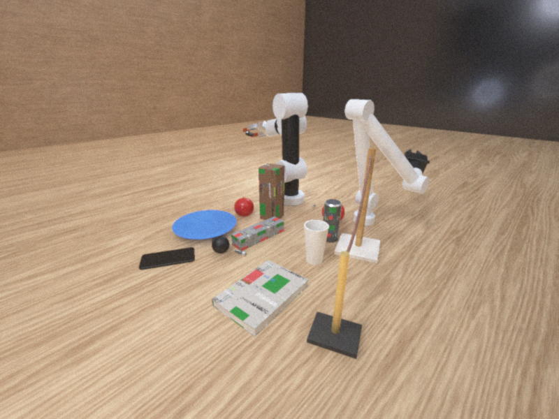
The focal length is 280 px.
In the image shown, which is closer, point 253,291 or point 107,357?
point 107,357

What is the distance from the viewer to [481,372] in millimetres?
491

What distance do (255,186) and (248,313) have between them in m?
0.838

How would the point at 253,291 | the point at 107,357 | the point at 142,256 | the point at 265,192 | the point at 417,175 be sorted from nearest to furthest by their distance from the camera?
the point at 107,357
the point at 253,291
the point at 142,256
the point at 417,175
the point at 265,192

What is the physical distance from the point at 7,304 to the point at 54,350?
0.231m

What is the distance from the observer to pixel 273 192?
3.157 feet

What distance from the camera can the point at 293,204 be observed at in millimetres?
1140

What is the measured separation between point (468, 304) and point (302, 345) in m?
0.411

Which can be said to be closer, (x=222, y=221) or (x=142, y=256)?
(x=142, y=256)

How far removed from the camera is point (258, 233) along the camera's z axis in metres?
0.865

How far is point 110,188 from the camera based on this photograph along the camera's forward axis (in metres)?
1.319

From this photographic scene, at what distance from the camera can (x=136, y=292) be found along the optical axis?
0.675m

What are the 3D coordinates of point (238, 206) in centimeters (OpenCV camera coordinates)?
(-15.1, -1.2, 101.4)

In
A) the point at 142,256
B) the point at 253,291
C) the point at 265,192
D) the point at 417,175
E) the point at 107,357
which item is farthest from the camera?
the point at 265,192

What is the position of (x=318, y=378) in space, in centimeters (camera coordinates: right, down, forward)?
(6.9, 29.5, 48.0)

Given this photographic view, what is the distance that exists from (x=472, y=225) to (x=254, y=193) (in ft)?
2.847

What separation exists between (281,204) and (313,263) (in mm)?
311

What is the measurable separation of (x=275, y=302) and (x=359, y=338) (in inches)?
7.38

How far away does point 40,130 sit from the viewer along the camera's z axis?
2.109 metres

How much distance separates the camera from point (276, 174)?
93.7 cm

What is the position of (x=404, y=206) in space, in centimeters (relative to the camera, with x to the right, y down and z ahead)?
(52.2, -1.3, 114.6)

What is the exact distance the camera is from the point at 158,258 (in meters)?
0.788
